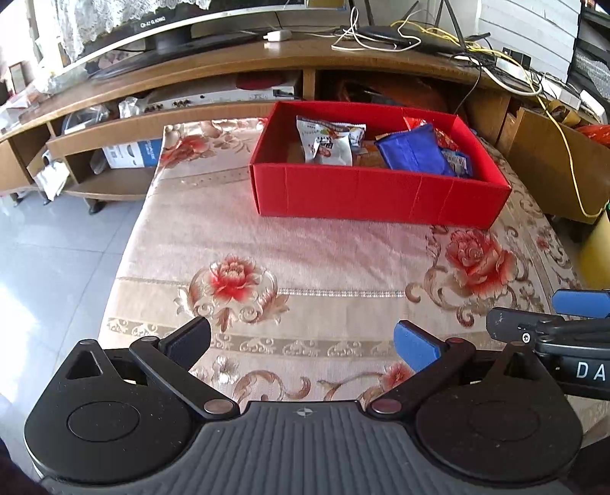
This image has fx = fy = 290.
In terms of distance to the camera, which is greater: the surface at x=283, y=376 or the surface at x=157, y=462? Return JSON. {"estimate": "surface at x=283, y=376"}
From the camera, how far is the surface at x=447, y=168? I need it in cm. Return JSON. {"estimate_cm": 27.2}
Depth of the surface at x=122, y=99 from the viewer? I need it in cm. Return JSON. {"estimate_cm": 43.6}
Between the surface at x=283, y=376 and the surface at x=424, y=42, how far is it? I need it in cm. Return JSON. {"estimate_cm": 62.0}
